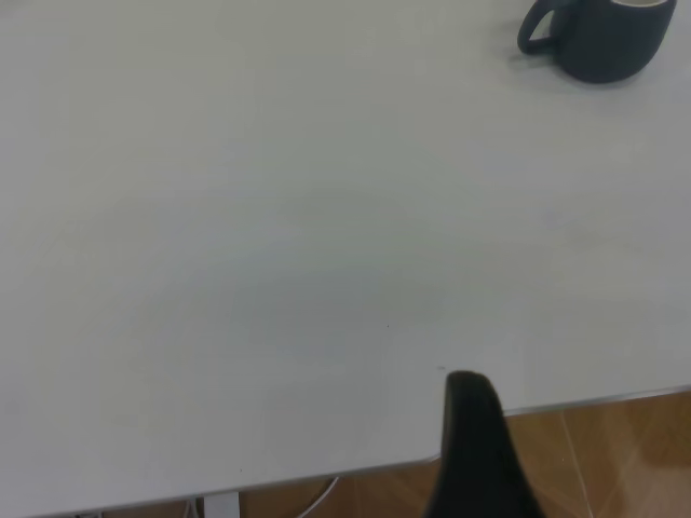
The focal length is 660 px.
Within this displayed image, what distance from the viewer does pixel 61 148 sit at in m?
0.552

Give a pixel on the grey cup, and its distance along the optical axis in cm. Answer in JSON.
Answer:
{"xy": [606, 38], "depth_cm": 52.2}

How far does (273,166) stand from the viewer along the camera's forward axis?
0.542 meters

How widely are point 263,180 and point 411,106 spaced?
0.143 meters

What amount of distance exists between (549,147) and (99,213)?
0.365 meters

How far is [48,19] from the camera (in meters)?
0.615

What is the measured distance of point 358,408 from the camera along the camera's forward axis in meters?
0.456

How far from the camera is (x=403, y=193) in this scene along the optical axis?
20.84 inches

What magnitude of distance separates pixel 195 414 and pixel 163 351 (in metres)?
0.054

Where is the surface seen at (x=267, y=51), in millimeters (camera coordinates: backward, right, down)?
(-595, -77, -194)

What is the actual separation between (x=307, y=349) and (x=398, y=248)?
0.106 meters

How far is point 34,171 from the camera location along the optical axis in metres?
0.543

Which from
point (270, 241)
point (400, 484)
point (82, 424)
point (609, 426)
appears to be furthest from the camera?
point (609, 426)

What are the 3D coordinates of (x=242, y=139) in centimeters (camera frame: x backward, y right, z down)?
(-55.4, -9.2, -10.7)

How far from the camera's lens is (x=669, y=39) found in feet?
1.951

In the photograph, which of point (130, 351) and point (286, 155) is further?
point (286, 155)

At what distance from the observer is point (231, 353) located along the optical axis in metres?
0.474

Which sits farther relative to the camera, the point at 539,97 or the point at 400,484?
the point at 400,484
